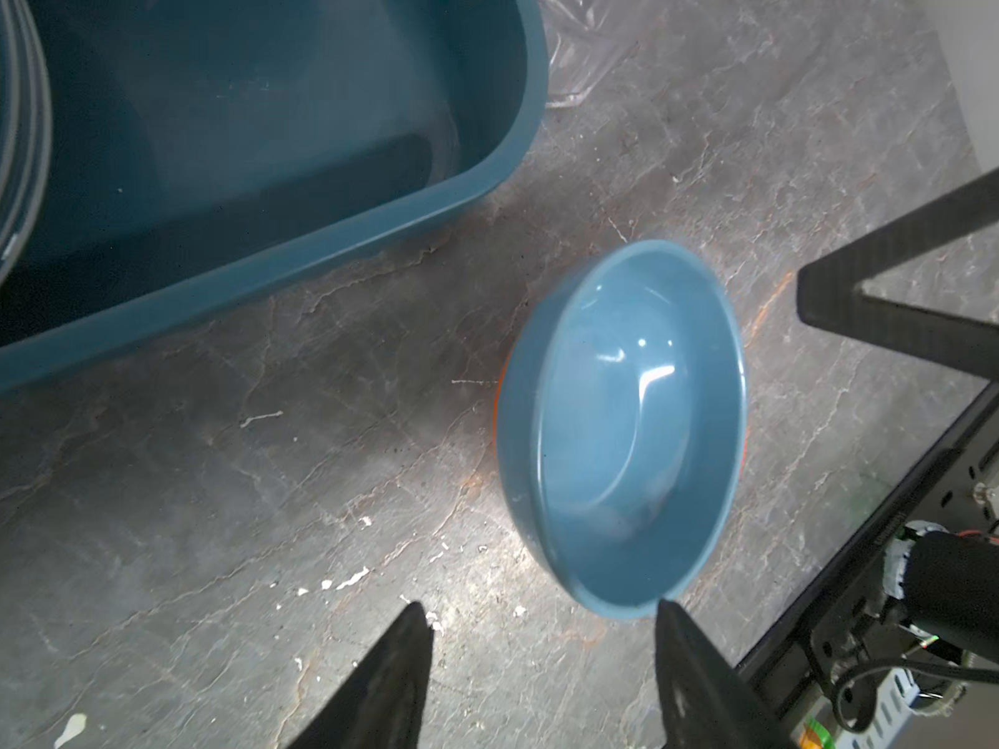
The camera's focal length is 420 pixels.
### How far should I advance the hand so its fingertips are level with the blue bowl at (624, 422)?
10.2 cm along the approach axis.

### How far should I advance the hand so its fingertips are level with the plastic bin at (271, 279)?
4.8 cm along the approach axis.

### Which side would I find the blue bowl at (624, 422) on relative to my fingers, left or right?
Looks like right.

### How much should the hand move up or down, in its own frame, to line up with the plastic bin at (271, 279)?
It's 6.1 cm up.

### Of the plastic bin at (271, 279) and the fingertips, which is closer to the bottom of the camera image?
The fingertips are closer to the bottom edge than the plastic bin at (271, 279).

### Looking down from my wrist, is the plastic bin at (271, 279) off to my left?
Yes

